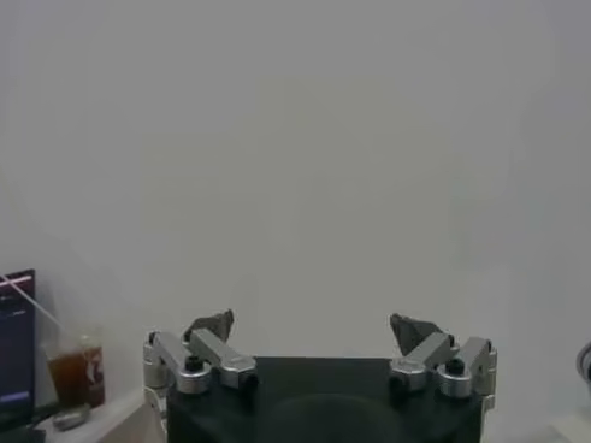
Prompt: How much more depth does pixel column 55, row 199 have than pixel column 480, row 102? Reply in plain English.
Response: The gap is 10.8 cm.

Prompt: How much more depth does pixel column 125, row 300 have than pixel column 542, row 240? Reply in plain English.
Response: The gap is 10.2 cm.

Prompt: Where along the depth axis is pixel column 334, row 23, counting from the camera? Reply in plain English.
Response: Depth: 70.9 cm.

Prompt: What distance is pixel column 421, row 184 from the camera at? Reply in plain English.
Response: Somewhere near 67.4 cm.

Prompt: How far into the scene is pixel column 476, row 136, counting from the camera? Reply in plain English.
Response: It's roughly 66.6 cm from the lens.

